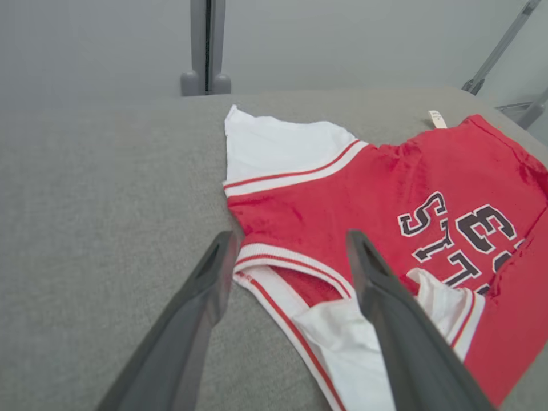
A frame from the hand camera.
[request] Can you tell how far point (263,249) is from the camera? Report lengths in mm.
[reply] 189
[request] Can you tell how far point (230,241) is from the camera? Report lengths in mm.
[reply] 99
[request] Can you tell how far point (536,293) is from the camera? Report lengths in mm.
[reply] 217
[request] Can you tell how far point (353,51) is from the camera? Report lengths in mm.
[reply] 720
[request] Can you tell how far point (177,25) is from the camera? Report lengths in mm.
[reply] 541
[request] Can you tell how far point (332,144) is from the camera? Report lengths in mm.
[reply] 293
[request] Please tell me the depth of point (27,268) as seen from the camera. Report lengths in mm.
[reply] 172
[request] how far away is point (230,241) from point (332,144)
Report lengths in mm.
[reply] 223
